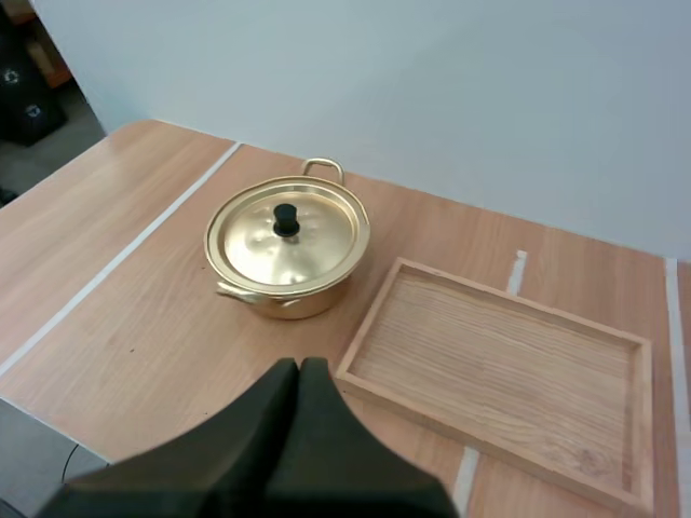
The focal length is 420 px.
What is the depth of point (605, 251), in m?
0.50
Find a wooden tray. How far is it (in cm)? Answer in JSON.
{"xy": [499, 380], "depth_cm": 38.7}
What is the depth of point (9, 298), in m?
0.47
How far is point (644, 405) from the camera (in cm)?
35.3
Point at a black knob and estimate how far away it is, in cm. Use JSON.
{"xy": [286, 219], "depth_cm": 40.6}
